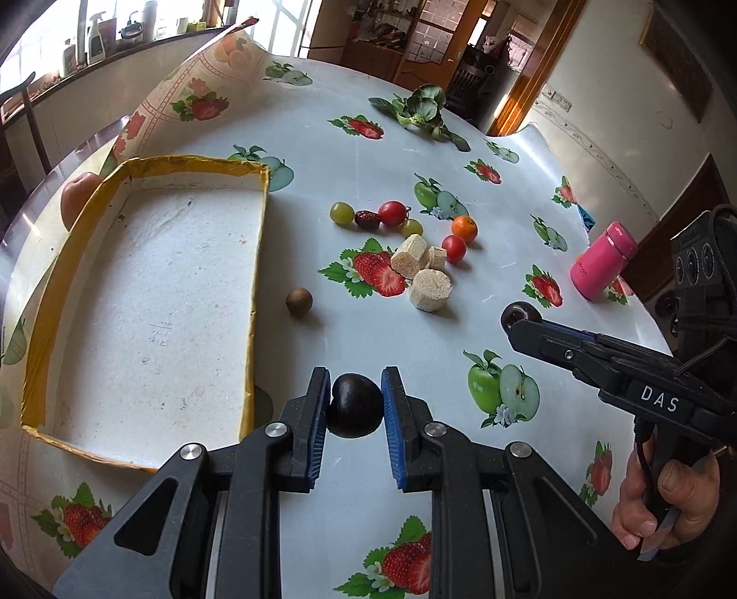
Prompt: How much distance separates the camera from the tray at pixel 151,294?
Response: 19.9cm.

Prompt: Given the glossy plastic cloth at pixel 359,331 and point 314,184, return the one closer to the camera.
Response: The glossy plastic cloth at pixel 359,331.

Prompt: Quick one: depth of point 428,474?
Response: 6.6cm.

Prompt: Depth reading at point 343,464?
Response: 17.3cm.

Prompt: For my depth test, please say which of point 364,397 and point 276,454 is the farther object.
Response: Point 364,397.

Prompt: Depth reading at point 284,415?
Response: 9.1cm.

